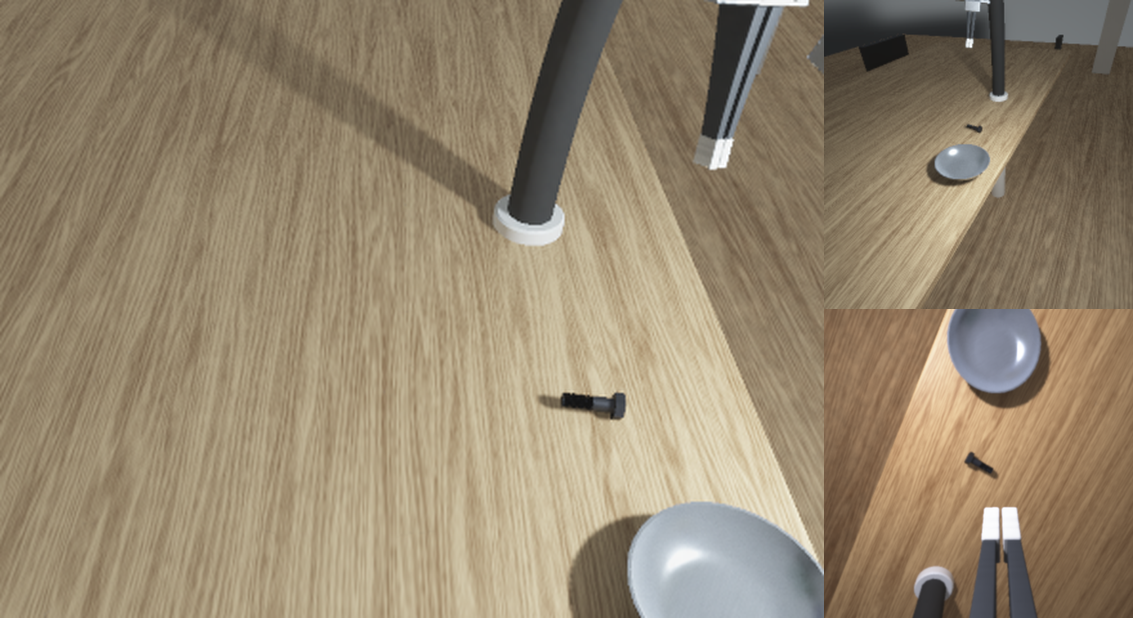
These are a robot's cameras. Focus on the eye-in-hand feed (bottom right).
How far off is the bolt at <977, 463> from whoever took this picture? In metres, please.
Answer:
~0.401 metres
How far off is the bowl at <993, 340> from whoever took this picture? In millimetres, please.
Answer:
~366 millimetres
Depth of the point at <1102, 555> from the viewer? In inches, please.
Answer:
~19.3 inches
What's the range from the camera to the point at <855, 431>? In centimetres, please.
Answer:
~104.8 centimetres
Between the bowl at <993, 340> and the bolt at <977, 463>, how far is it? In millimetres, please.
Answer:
~245 millimetres
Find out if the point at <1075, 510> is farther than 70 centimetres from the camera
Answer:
no
